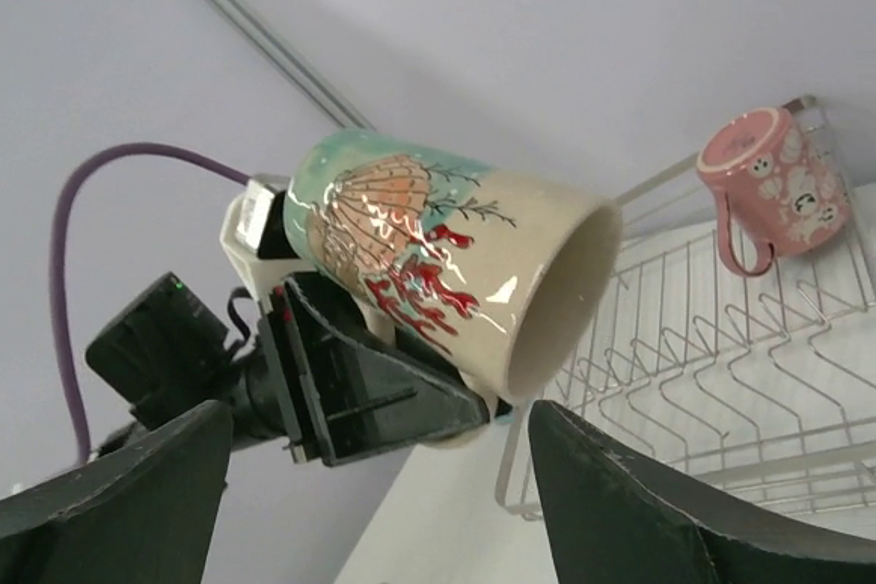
how far away is the mug near (771, 178) from the camera in this shot
I need it in centimeters. Just the number. 51.1
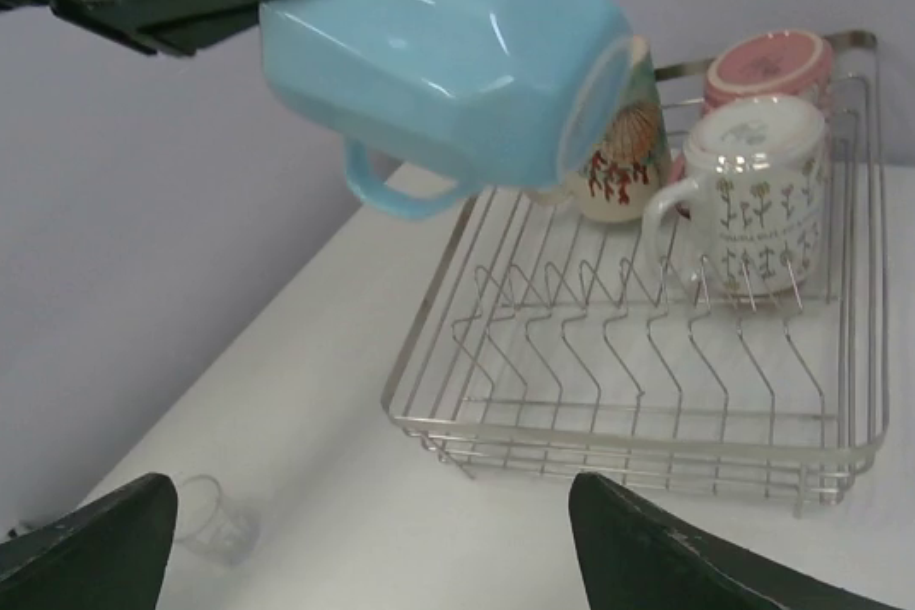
how far away is the mug near (753, 185) from the camera in this shot
I need it in centimeters. Just the number. 44.4
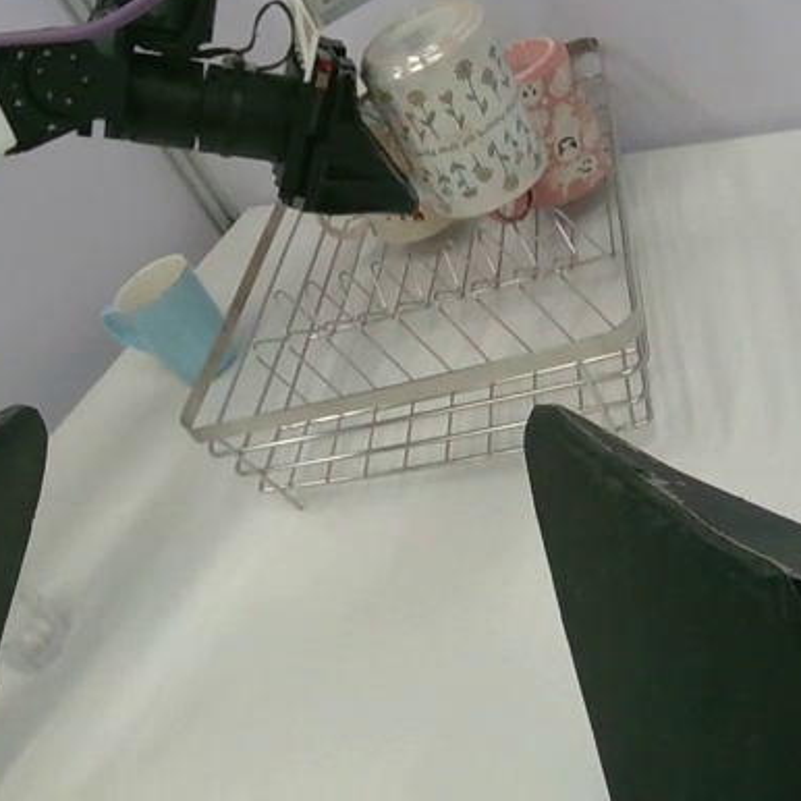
how far away is the mug near (438, 75) from the camera in this shot
I need it in centimeters. Just the number. 48.9
